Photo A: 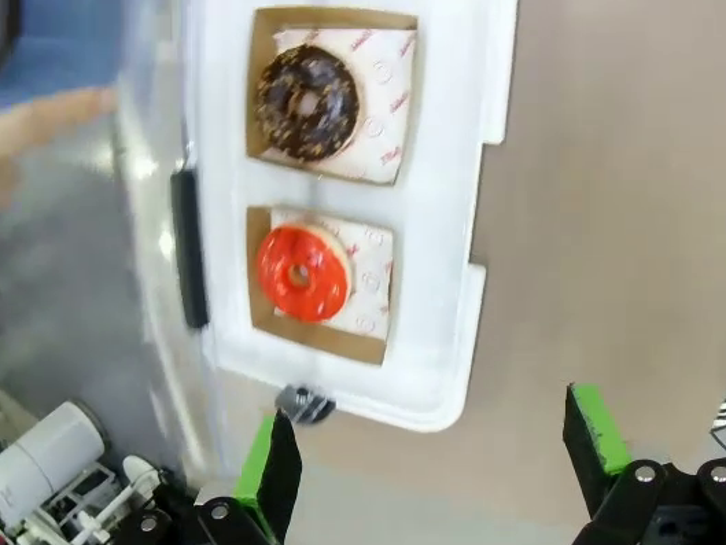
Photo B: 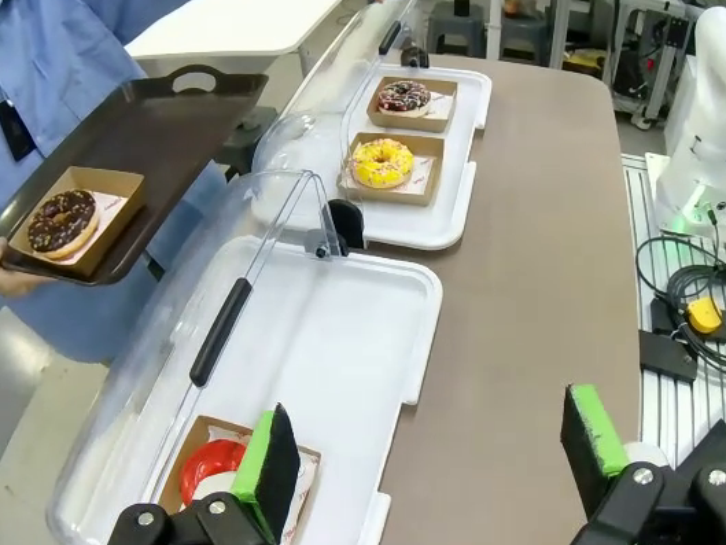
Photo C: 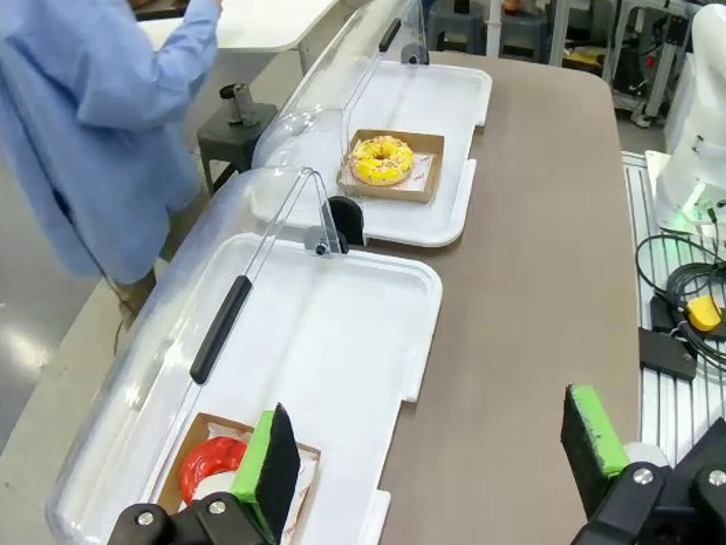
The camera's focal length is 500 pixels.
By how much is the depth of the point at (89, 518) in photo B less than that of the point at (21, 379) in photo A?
263.0 cm
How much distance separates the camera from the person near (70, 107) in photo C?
54.4 cm
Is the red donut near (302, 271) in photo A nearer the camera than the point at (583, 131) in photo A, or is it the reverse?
the point at (583, 131) in photo A
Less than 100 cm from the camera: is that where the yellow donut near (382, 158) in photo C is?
yes
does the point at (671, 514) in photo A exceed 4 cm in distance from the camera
yes
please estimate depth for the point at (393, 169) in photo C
71.2 cm
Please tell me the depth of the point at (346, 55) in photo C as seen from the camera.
62.8 cm
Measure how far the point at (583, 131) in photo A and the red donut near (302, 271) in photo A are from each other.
26.6 cm
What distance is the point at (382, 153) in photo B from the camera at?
73.8 cm
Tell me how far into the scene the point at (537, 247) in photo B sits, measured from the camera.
64.6 cm
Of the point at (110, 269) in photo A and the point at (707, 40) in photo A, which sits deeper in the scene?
the point at (110, 269) in photo A
